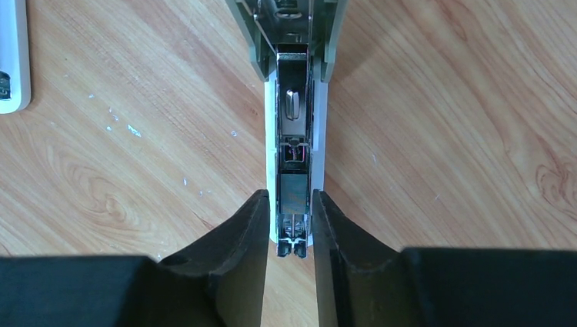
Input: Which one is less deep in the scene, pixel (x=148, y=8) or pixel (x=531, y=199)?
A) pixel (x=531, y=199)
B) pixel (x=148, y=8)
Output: B
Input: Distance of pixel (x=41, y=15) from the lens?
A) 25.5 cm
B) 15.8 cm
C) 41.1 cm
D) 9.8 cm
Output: B
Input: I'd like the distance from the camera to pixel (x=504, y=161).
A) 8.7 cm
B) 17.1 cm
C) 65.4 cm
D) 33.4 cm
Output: B
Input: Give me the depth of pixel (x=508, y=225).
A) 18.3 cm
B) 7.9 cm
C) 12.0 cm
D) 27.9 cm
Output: A
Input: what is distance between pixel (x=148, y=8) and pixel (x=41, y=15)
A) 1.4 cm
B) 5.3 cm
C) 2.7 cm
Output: B
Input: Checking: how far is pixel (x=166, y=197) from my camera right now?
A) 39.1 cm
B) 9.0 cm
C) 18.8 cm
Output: C
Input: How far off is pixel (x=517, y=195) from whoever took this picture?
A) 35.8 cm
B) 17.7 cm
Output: B
